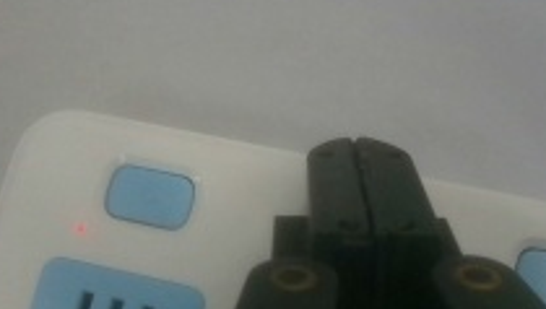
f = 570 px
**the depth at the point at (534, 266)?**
0.108 metres

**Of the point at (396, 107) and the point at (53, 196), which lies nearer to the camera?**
the point at (53, 196)

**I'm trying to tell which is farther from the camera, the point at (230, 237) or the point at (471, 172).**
the point at (471, 172)

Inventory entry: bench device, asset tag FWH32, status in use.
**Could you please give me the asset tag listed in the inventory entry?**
The asset tag is FWH32.

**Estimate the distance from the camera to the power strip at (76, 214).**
0.119 metres

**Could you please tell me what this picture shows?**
A black two-fingered gripper is held over a white device with blue rounded parts and a small glowing red light, against a plain grey surface.

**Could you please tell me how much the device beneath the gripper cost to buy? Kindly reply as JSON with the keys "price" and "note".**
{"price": null, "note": "I'm sorry, but the price can't be told from the photo."}

